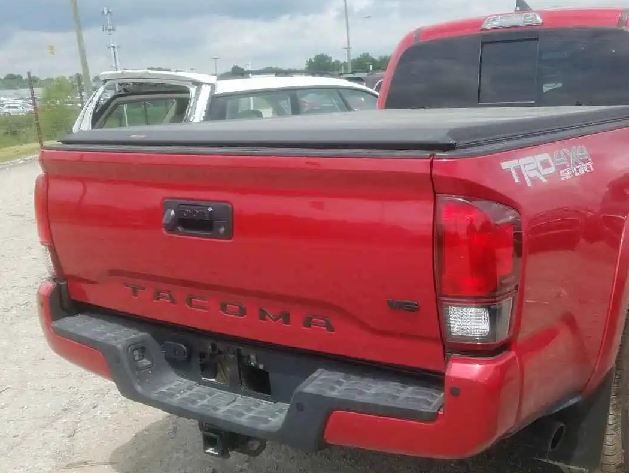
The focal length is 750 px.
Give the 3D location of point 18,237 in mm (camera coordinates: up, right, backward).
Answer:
(-12, -3364, -8928)

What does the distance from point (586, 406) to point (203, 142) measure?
66.0 inches

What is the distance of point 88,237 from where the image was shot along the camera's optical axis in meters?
3.12

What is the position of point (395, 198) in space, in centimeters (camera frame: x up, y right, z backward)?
(11, 24, -220)

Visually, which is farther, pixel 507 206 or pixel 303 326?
pixel 303 326

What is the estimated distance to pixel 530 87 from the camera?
415cm

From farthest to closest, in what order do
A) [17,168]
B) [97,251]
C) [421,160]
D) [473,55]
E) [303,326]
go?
[17,168] → [473,55] → [97,251] → [303,326] → [421,160]

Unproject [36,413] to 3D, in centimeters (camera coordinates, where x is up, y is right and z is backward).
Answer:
(-98, -152, -425)

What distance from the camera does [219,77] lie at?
24.7 ft

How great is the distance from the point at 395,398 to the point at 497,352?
35cm

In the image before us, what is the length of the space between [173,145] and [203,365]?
0.85m

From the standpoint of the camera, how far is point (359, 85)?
9.02 metres

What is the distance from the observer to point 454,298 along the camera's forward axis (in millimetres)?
2118

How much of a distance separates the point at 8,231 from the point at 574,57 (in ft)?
24.1

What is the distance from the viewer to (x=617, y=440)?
2.74 meters

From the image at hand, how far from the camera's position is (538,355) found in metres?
2.28

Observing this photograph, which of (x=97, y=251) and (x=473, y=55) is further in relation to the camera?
(x=473, y=55)

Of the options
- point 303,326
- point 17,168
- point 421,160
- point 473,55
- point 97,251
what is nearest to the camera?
point 421,160

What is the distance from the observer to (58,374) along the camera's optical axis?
4790mm

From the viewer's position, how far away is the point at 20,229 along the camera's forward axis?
30.8 feet

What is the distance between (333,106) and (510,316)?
627 centimetres

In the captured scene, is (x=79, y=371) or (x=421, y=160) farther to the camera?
(x=79, y=371)

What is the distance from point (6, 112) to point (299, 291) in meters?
30.4
